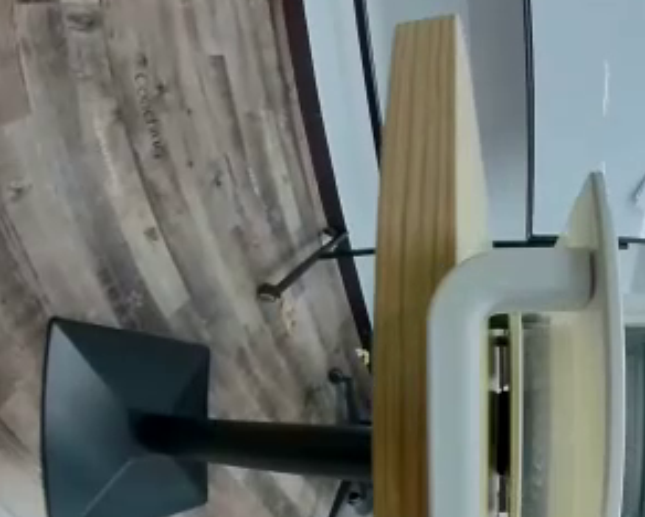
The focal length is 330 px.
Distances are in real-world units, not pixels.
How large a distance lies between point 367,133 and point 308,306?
0.688 metres

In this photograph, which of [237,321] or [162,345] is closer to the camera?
[162,345]

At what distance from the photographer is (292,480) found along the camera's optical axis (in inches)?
37.83

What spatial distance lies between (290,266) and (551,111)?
0.918 meters

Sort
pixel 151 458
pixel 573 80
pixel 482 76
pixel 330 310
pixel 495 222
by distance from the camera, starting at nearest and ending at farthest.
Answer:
pixel 151 458
pixel 573 80
pixel 482 76
pixel 495 222
pixel 330 310

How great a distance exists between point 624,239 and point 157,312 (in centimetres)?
124.5

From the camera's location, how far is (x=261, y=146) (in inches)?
45.37

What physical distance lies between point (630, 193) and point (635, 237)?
0.141 meters

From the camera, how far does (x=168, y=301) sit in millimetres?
793

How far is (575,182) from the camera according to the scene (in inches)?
31.09

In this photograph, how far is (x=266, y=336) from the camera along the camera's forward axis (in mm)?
1044

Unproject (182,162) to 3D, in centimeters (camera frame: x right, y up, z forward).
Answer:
(-34.4, 24.0, 88.1)

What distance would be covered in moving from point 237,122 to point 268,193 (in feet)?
0.756

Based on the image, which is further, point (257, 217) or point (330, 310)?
point (330, 310)

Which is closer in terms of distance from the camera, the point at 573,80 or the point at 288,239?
the point at 573,80

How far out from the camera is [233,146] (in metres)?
1.038

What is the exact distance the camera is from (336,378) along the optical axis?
1330 millimetres

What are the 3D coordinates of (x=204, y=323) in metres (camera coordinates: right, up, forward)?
(-0.298, -0.149, 0.866)

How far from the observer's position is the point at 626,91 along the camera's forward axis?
65.0 cm

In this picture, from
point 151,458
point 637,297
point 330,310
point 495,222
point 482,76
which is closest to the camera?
point 637,297

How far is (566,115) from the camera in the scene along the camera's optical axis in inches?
29.62

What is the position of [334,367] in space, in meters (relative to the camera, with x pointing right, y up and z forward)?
(0.035, -0.437, 1.342)

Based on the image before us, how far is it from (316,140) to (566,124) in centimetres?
89.6
